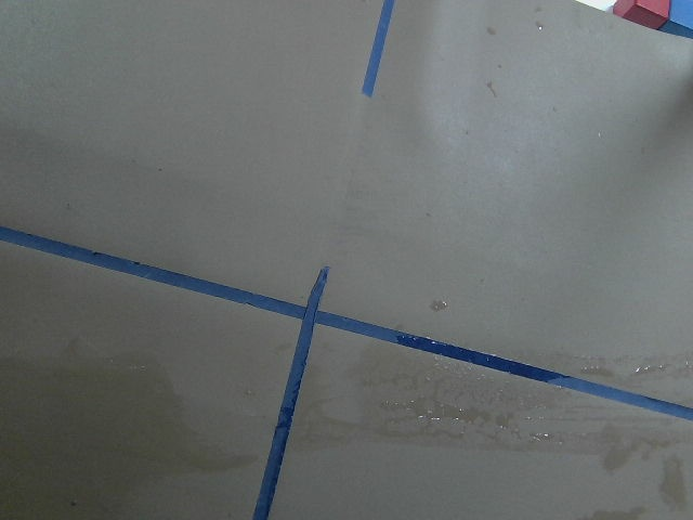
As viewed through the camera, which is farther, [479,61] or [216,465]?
[479,61]

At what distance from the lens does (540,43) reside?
0.508 meters

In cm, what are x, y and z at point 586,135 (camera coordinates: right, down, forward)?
(23.3, -12.4, 48.9)

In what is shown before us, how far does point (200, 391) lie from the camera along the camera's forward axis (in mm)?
360

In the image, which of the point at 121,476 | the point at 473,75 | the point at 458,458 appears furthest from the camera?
the point at 473,75

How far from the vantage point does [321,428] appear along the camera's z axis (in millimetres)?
369

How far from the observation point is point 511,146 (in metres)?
0.468

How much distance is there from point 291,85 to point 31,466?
34.7 centimetres

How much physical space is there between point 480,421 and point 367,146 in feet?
0.805

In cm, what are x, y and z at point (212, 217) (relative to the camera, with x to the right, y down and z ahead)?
(-10.5, -3.6, 39.4)

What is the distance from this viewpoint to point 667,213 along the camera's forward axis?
0.485 metres

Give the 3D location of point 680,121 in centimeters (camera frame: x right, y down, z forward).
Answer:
(34.5, -14.6, 51.9)

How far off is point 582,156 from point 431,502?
0.341m

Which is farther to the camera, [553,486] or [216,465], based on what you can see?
[553,486]

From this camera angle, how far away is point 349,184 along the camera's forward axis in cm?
42.5

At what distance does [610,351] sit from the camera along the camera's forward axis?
17.07 inches

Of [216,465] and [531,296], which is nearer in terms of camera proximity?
[216,465]

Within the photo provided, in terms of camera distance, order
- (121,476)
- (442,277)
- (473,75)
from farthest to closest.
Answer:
1. (473,75)
2. (442,277)
3. (121,476)

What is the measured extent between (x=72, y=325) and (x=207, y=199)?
0.435ft

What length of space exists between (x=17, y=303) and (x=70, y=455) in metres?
0.111

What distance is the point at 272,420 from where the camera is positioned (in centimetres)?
36.4

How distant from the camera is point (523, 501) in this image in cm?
38.5

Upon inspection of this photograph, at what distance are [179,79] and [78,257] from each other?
167 mm
